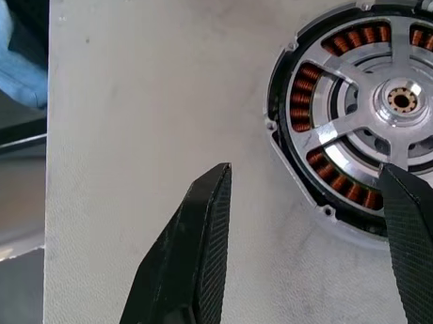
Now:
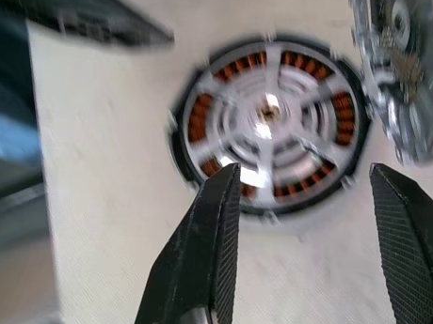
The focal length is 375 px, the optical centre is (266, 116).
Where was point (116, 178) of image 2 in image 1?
[133, 77]
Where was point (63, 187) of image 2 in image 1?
[75, 78]
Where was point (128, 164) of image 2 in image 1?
[148, 64]
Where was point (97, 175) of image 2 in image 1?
[113, 70]
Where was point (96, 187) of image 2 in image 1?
[111, 82]
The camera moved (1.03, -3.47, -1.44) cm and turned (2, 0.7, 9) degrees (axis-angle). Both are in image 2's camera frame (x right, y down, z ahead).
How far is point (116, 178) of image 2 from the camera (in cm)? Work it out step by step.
Match in image 1: (133, 77)
Lens distortion: small
With the camera's turn undone = (133, 77) rotated by (-2, -0.7, -9) degrees = (125, 112)
Shift in y = 112 - 178 = -66 px
Pixels from centre = 112 - 116 = -4 px
Depth = (focal length * move down - pixels from centre * move ahead) / shift = (375 * (-3.47) - (-4) * (-1.44)) / (-66) = (-1301.25 - 5.76) / (-66) = -1307.01 / (-66) = 19.8 cm
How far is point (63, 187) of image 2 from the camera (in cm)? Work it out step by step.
Match in image 1: (75, 78)
Lens distortion: small
With the camera's turn undone = (75, 78) rotated by (-2, -0.7, -9) degrees = (67, 122)
Shift in y = 122 - 187 = -65 px
Pixels from centre = 122 - 116 = 6 px
Depth = (focal length * move down - pixels from centre * move ahead) / shift = (375 * (-3.47) - 6 * (-1.44)) / (-65) = (-1301.25 - (-8.64)) / (-65) = -1292.61 / (-65) = 19.9 cm
